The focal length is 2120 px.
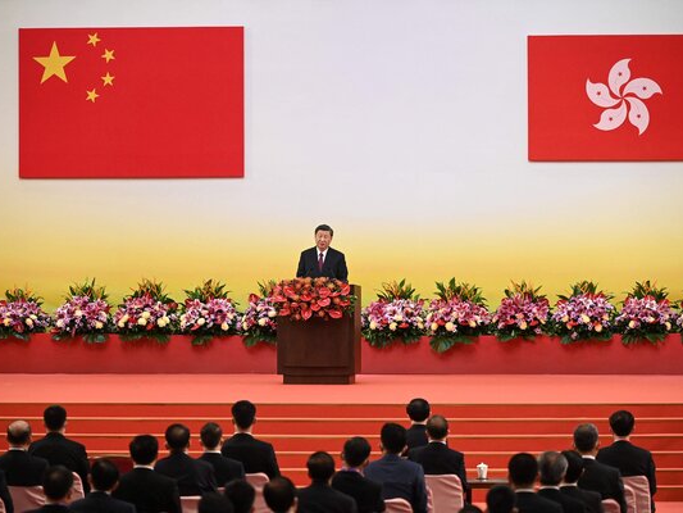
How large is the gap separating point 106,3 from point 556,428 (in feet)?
34.8

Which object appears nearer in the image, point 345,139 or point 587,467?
point 587,467

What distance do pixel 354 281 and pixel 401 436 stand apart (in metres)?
14.5

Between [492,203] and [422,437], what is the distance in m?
12.8

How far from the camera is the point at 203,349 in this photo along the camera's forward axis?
76.7 ft

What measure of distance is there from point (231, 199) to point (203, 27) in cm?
203

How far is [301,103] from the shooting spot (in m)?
24.8

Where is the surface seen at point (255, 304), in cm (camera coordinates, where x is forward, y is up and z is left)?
(2336, -53, 94)

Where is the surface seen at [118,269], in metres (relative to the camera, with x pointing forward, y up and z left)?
(24.93, -0.16, 2.62)

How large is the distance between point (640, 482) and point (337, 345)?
8331 mm

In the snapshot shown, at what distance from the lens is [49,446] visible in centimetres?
1127

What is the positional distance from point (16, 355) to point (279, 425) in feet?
26.0

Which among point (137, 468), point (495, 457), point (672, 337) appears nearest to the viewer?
point (137, 468)

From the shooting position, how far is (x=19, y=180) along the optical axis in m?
25.1

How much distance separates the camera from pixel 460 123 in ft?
81.1

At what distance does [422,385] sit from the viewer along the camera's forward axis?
2021cm

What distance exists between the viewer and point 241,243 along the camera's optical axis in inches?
980

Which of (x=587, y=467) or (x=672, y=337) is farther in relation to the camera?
(x=672, y=337)

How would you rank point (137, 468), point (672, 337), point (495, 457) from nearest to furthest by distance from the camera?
point (137, 468)
point (495, 457)
point (672, 337)

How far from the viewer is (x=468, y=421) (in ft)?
53.3

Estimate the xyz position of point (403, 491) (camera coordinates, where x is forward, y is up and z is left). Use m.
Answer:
(9.90, -1.10, -0.29)

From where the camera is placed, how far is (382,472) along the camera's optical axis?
32.8 feet

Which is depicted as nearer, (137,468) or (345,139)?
(137,468)
